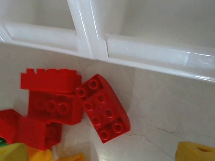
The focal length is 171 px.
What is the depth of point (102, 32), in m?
0.132
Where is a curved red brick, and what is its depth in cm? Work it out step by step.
Location: (103, 108)
Opposite edges: (88, 80), (118, 135)
Apparent size = sqrt((118 - 88)^2 + (135 - 80)^2) = 63 px
Physical size: about 6.2 cm
Depth = focal length * physical size / apparent size = 171 * 6.2 / 63 = 16.8 cm
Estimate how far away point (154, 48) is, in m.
0.126
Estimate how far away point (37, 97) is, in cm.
19.9
